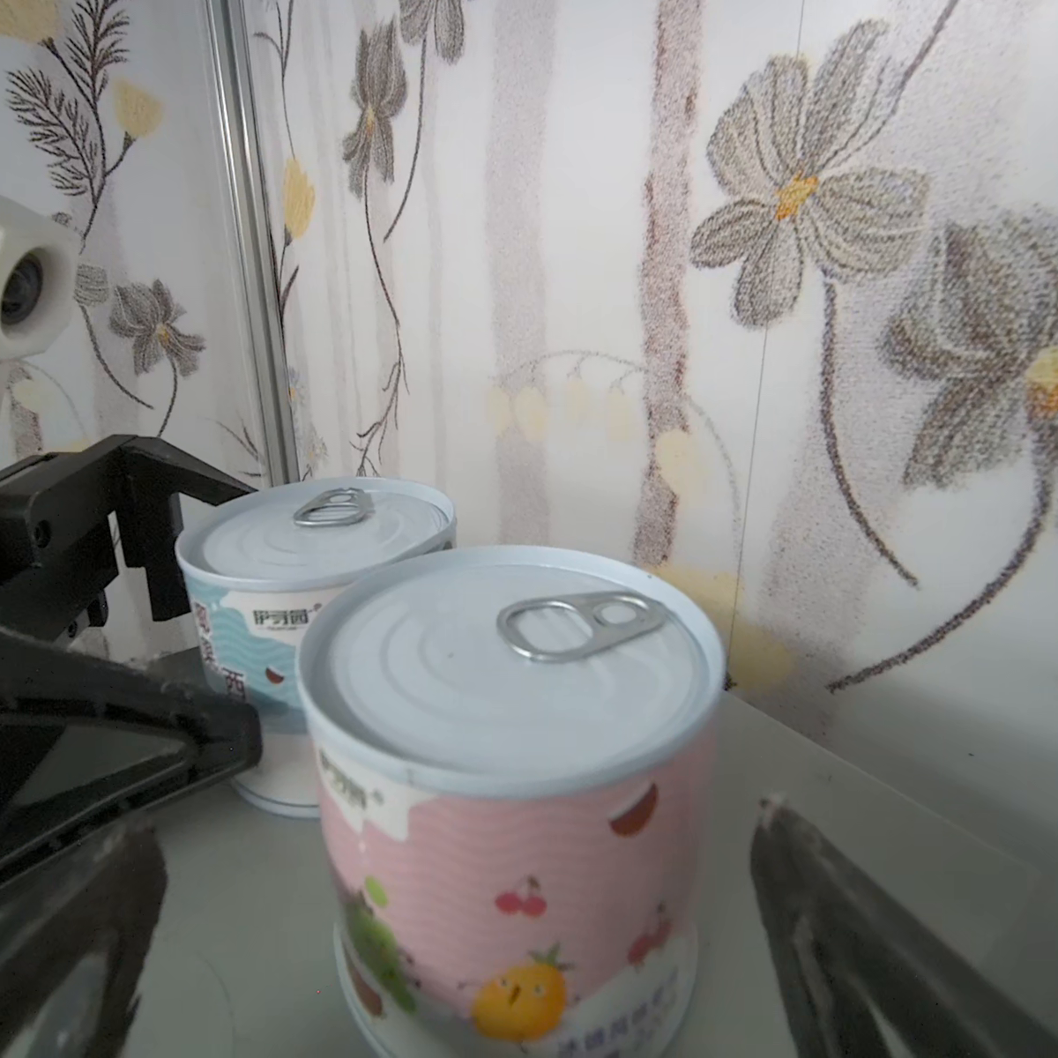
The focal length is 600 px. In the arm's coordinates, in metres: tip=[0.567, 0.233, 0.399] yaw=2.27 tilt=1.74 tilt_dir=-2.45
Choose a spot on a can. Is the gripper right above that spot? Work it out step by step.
Can: pixel (514, 677)
Where the gripper would land: (450, 848)
Gap right in the picture: about 0.011 m
Gap up in the picture: about 0.013 m
Picture right, in the arm's axes = (cos(yaw), sin(yaw)) = (cos(2.27), sin(2.27)) = (-0.644, 0.765)
Picture up, in the arm's axes = (-sin(yaw), cos(yaw)) = (-0.765, -0.644)
Move = gap right * picture right + gap up * picture up = 0.011 * (-0.644, 0.765) + 0.013 * (-0.765, -0.644) = (-0.017, 0.000) m
New position = tip + move = (0.567, 0.233) + (-0.017, 0.000) = (0.550, 0.233) m
Length of the move = sqrt((-0.017)^2 + 0.000^2) = 0.017 m
Lined up (within 0.02 m)? 0.017 < 0.02, so yes
